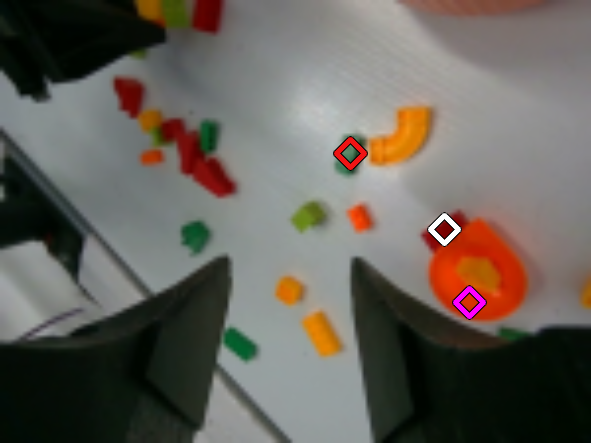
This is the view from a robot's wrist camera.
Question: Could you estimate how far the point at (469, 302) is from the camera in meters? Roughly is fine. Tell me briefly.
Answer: 0.19m.

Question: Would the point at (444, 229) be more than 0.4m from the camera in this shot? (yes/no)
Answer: No.

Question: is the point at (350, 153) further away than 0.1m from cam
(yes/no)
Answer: Yes.

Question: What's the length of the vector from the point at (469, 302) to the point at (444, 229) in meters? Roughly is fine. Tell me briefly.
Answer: ~0.04m

